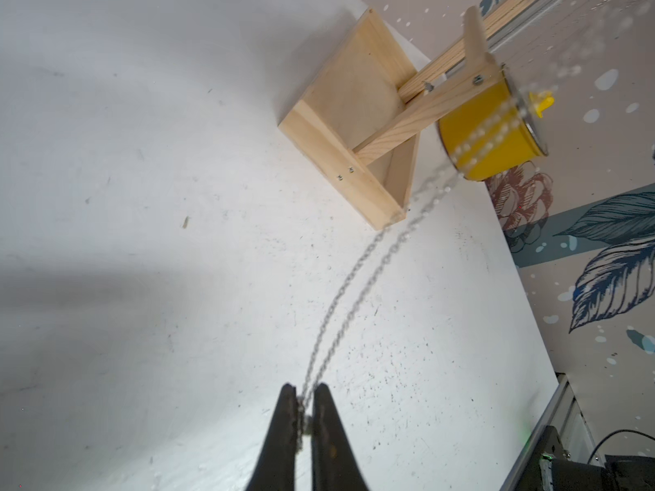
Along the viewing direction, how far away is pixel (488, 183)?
728 mm.
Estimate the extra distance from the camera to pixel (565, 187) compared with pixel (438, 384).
309 mm.
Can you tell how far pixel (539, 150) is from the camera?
492 mm.
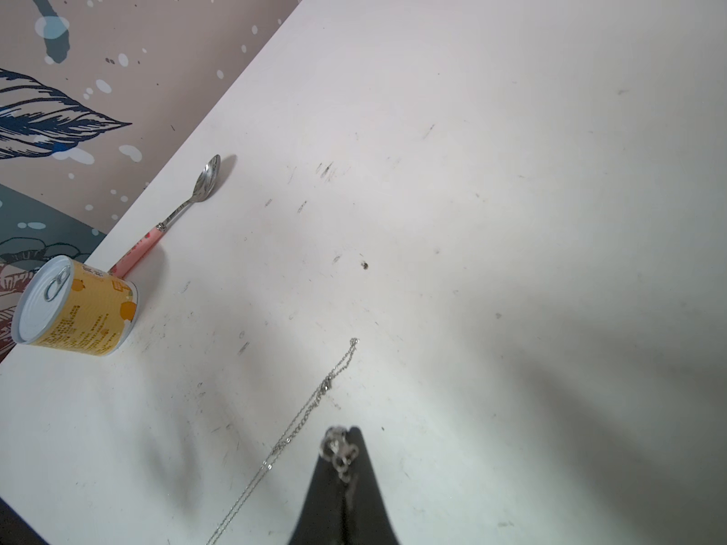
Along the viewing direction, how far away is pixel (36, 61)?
302 mm.
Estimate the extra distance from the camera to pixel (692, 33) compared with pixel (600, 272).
30 mm.
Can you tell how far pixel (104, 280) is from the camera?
269 mm.
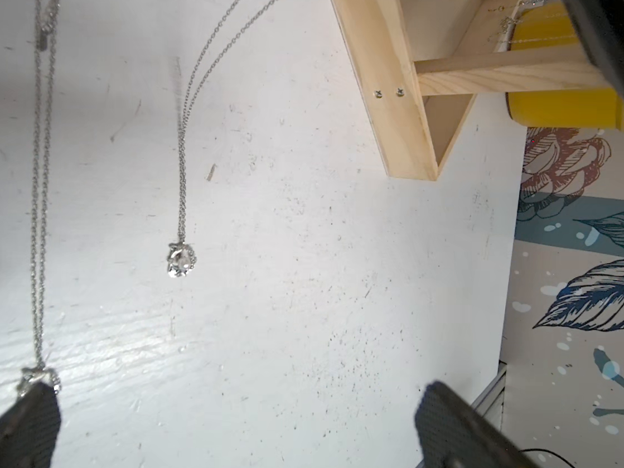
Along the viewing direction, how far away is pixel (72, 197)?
124 mm.
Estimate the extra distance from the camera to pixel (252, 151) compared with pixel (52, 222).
74 mm.
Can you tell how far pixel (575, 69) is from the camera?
210 mm.
